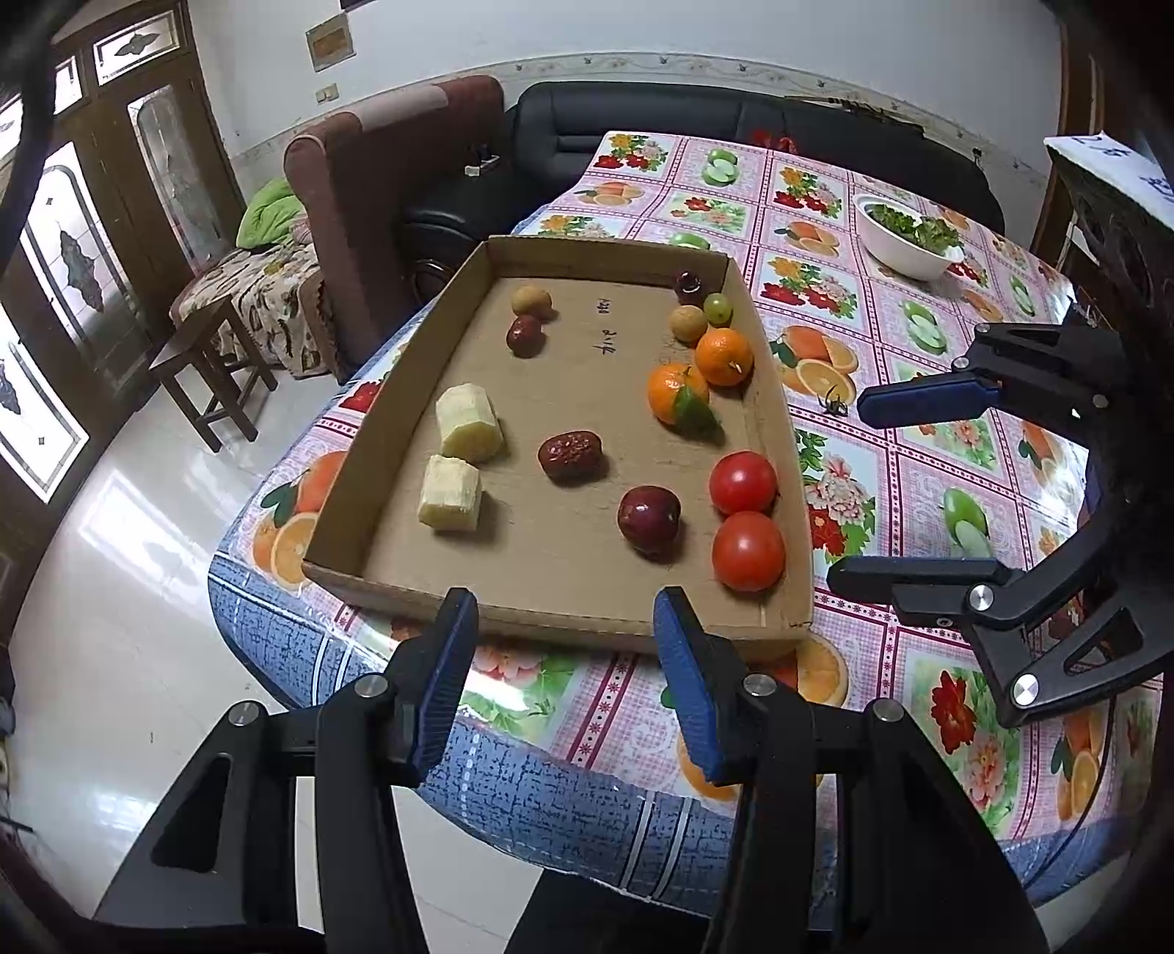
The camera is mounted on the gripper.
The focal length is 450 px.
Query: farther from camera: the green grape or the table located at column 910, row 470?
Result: The green grape.
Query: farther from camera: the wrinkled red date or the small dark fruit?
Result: The small dark fruit.
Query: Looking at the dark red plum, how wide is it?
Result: Approx. 2.8 centimeters.
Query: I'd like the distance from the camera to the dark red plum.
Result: Approx. 18.7 centimeters.
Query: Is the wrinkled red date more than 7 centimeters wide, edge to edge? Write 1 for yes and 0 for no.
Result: 0
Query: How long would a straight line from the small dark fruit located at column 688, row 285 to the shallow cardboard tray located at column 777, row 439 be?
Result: Approx. 16.7 centimeters.
